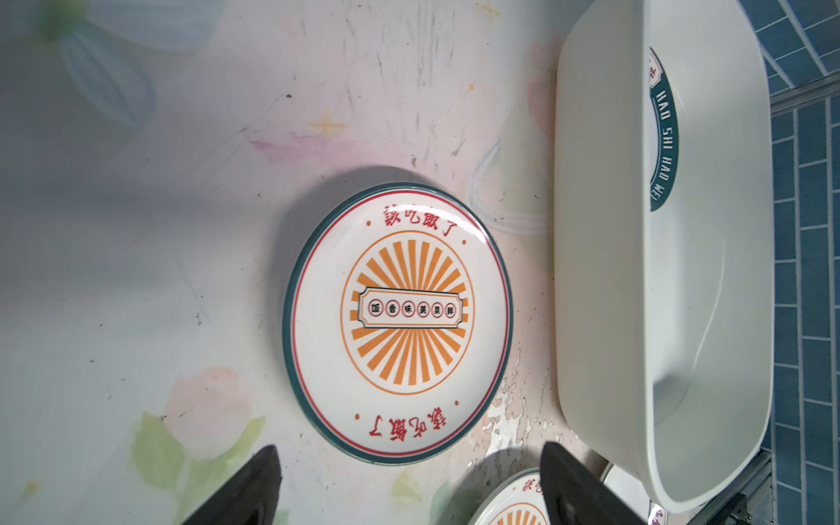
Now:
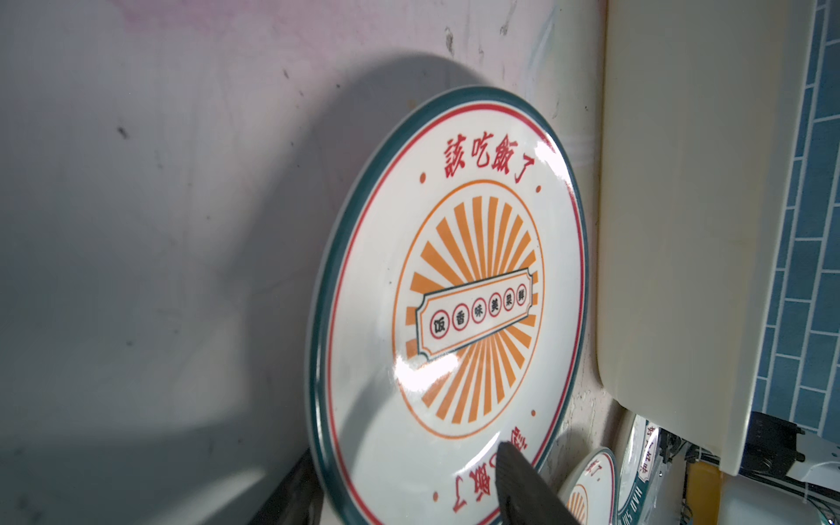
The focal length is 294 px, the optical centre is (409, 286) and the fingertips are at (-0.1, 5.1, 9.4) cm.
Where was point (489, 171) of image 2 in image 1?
[421, 226]
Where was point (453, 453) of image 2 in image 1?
[377, 398]
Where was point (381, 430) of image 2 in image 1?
[323, 352]
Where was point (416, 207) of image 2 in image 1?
[364, 238]
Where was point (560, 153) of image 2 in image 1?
[478, 222]
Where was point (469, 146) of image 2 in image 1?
[402, 211]
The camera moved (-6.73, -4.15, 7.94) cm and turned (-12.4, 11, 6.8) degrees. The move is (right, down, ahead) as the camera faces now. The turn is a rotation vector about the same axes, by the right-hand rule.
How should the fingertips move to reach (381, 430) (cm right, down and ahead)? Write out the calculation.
Same point in image 1: (323, 352)
Lens distortion: small
With the camera's turn undone = (323, 352) rotated by (12.4, -11, -6.8) degrees = (266, 303)
Disparity in y = 303 − 430 = -127 px
Pixels from centre = 303 − 286 = 17 px
Depth = (focal length × move down − pixels from centre × move ahead) / disparity = (294 × (-4.15) − 17 × 7.94) / (-127) = (-1220.1 − 134.98) / (-127) = -1355.08 / (-127) = 10.7 cm
Right of the camera ≈ -1.0 cm
Down from the camera ≈ 4.8 cm
From the fingertips = (right, down, depth) − fingertips = (-1.0, 4.8, 10.7) − (-0.1, 5.1, 9.4) = (-0.9, -0.3, 1.3) cm
If I closed now, would that point be between the fingertips? maybe
